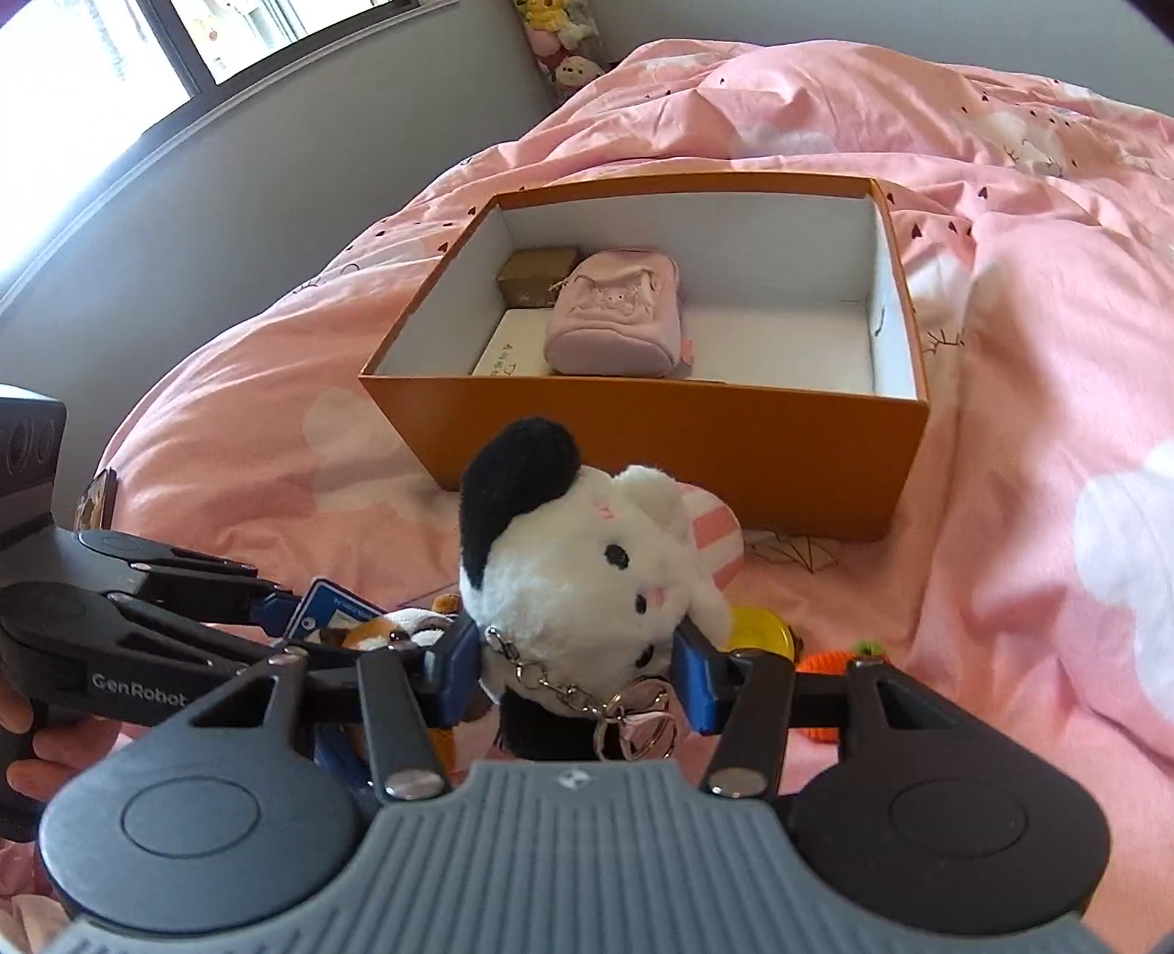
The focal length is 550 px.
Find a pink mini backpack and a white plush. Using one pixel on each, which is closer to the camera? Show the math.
Pink mini backpack: at (617, 309), depth: about 37.1 cm
White plush: at (588, 558), depth: about 12.1 cm
Compare the depths: 12.1 < 37.1
Closer to the camera: white plush
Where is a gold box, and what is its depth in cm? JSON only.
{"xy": [536, 283], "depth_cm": 42.3}
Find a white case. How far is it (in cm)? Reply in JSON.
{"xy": [514, 353], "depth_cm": 41.8}
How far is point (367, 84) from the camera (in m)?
1.278
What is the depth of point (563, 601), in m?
0.115
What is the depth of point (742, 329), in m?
0.401
